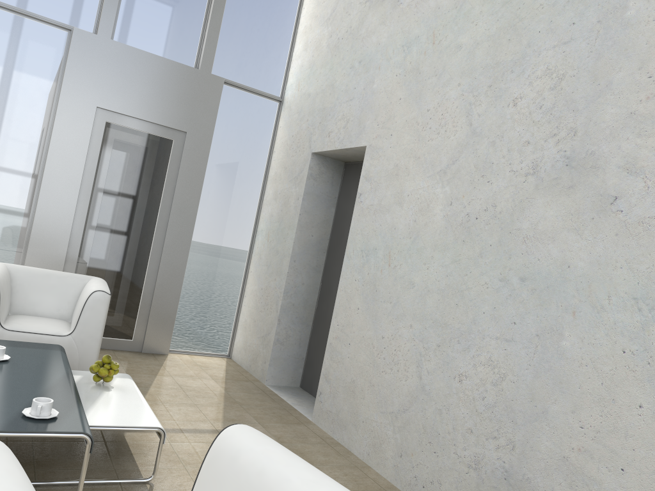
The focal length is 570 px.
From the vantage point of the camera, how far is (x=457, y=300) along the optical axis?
314cm

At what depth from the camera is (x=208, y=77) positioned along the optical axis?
17.6 feet

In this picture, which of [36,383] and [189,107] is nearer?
[36,383]

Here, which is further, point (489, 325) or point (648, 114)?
point (489, 325)

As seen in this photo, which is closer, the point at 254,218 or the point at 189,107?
the point at 189,107

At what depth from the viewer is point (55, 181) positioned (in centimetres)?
481

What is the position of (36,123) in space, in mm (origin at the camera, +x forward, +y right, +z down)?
(4801, -2466, -1037)

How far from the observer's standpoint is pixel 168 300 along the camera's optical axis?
5.36m

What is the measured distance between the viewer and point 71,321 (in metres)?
4.09

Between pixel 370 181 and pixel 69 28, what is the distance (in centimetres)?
295

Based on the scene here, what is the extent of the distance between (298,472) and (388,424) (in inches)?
85.0

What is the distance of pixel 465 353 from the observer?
9.87ft

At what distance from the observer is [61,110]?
4.79 m

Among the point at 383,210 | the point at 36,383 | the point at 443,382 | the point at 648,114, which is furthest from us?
the point at 383,210

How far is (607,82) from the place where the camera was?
2562mm

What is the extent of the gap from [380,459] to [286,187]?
2.75 m

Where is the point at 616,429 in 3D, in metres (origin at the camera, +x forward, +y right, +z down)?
(2.24, 1.14, 0.73)

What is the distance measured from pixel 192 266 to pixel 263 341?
1.05 m

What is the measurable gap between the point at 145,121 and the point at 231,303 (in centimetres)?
195

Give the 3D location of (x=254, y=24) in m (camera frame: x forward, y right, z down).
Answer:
(5.65, -0.72, -2.20)

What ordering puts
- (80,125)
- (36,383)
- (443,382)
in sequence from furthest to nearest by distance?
(80,125) → (443,382) → (36,383)

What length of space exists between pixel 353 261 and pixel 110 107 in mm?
2615

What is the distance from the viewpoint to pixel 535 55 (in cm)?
296
